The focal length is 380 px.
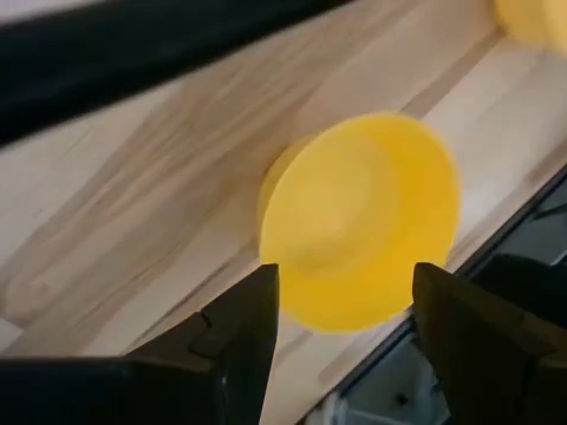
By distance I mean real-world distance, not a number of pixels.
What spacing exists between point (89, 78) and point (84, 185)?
0.049m

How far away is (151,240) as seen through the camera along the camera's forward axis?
0.680 ft

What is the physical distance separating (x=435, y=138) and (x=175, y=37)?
0.442ft

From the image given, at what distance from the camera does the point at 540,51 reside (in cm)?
26.0

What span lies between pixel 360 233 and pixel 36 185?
0.574 feet

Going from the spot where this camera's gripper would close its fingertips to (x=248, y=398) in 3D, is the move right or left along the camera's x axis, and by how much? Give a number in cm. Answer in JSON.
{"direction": "left", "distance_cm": 2.6}

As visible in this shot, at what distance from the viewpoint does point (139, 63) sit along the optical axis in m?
0.180

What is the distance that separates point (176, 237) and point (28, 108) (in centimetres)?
8.7

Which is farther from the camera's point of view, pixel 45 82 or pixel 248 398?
pixel 45 82

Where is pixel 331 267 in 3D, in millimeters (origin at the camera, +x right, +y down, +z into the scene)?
(31, 35, 244)

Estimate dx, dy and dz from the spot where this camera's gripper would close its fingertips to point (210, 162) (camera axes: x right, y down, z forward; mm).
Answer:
(-57, -47, 97)

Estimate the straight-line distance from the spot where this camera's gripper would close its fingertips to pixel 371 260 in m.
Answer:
0.142

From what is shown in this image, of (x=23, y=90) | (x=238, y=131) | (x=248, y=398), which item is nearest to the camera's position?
(x=248, y=398)

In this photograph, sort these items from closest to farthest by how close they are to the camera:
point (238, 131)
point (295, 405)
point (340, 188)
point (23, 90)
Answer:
point (23, 90) → point (238, 131) → point (340, 188) → point (295, 405)

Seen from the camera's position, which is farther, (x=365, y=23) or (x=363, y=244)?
(x=363, y=244)

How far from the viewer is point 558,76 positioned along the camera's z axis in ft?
0.900

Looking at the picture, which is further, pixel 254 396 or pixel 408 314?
pixel 408 314

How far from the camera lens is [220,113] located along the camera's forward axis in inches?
7.83

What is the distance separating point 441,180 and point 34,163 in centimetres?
20.0

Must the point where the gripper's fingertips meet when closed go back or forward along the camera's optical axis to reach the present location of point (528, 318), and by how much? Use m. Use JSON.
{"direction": "back", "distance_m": 0.039}

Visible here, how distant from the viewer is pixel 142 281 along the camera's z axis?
8.36 inches

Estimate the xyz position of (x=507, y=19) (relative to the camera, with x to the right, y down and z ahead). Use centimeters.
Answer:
(13.8, -11.9, 22.4)

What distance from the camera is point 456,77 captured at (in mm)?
243

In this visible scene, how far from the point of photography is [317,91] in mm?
213

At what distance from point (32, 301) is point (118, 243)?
0.048 metres

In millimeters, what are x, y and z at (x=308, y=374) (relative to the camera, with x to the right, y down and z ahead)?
(19, 120, 279)

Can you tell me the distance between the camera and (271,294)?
8.9cm
